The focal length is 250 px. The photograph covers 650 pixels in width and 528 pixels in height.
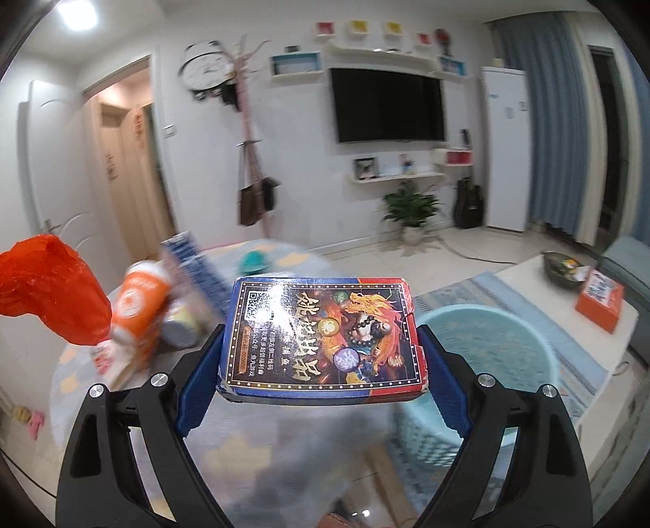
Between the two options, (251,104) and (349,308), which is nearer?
(349,308)

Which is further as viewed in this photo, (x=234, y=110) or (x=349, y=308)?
(x=234, y=110)

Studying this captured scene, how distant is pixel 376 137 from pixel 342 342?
203.4 cm

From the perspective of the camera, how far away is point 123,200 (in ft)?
7.678

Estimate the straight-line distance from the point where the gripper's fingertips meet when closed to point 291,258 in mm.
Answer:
352

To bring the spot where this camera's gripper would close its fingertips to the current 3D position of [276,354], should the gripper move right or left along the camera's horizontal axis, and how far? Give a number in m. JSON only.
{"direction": "left", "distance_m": 0.021}

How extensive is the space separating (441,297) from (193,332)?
0.801m

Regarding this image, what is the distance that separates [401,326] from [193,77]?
207.9 centimetres

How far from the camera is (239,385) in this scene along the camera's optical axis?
0.087 metres

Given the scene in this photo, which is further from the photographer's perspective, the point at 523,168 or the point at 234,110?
the point at 523,168

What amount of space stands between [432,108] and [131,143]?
142.68 inches

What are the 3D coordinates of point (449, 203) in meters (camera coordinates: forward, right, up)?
(2.301, 1.272, 0.634)

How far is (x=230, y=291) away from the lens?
28.2 centimetres

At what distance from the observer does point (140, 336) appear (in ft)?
0.789

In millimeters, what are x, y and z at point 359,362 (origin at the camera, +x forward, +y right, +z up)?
(95, 14, -39)

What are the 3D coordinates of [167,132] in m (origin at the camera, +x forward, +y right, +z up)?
(1.421, -1.201, 1.008)

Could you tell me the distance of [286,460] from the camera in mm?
161

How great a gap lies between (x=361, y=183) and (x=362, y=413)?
1978mm

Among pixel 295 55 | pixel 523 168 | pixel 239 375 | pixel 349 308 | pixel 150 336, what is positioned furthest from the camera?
pixel 523 168

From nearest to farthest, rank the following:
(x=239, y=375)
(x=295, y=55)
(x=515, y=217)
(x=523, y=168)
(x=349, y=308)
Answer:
1. (x=239, y=375)
2. (x=349, y=308)
3. (x=295, y=55)
4. (x=523, y=168)
5. (x=515, y=217)

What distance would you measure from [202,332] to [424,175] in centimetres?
216.8

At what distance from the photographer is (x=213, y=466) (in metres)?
0.152

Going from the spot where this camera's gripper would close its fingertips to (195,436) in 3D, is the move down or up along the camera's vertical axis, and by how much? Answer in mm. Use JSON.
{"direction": "down", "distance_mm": 133}

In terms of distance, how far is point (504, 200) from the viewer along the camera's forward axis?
203.5 centimetres

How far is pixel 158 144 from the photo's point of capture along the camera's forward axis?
1440 mm

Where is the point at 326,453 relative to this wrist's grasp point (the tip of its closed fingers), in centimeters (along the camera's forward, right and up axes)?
(3.9, 0.0, -12.2)

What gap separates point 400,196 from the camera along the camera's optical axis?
203.4 centimetres
